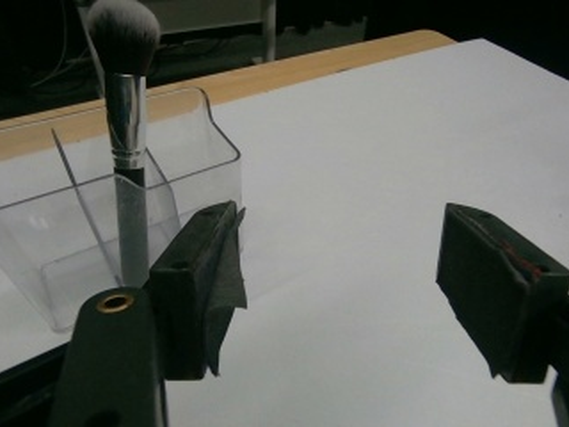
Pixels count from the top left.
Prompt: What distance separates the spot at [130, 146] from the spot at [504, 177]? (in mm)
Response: 329 millimeters.

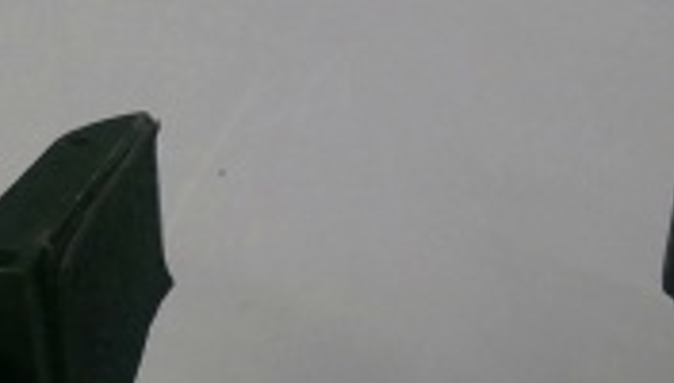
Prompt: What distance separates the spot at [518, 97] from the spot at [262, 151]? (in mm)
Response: 67 millimeters.

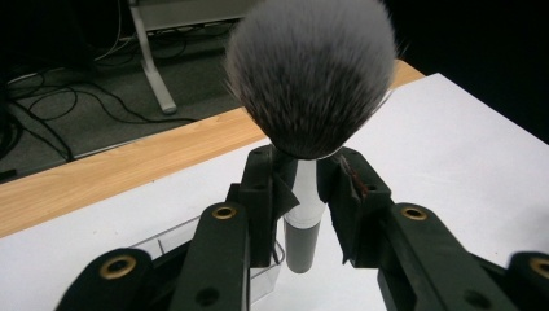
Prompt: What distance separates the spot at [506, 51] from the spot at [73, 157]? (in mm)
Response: 1578 millimeters.

